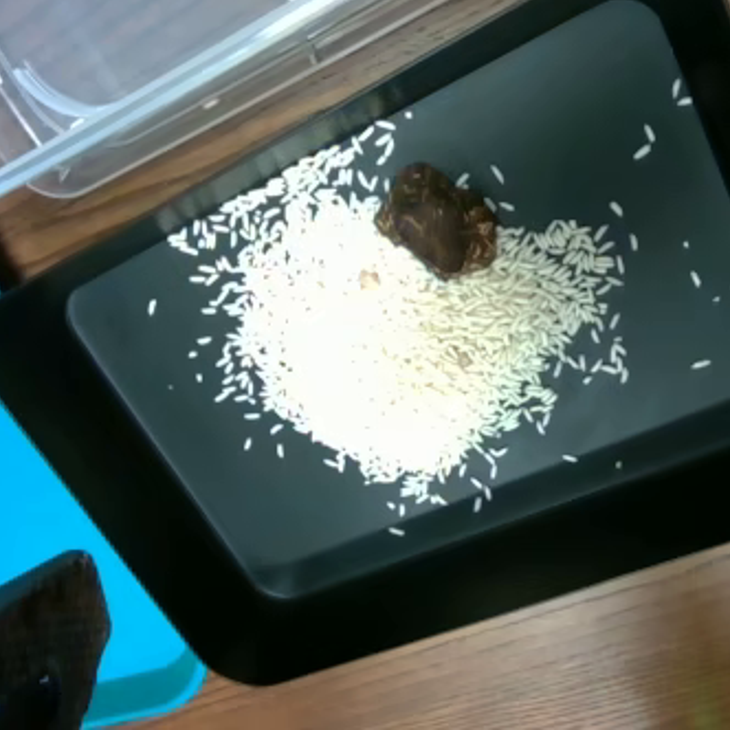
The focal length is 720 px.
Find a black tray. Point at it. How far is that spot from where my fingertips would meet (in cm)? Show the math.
Where the fingertips would meet: at (440, 593), depth ≈ 9.5 cm
Black tray: at (245, 531), depth ≈ 31.8 cm
Forward = object depth - fingertip depth = 31.8 - 9.5 = 22.3 cm
Right of the fingertips ≈ -8.8 cm
Down from the fingertips ≈ 5.4 cm
Total distance = sqrt(forward^2 + right^2 + down^2) = sqrt(22.3^2 + (-8.8)^2 + 5.4^2) = 24.6 cm
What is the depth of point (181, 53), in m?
0.241
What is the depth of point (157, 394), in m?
0.296
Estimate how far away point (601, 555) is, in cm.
27.0
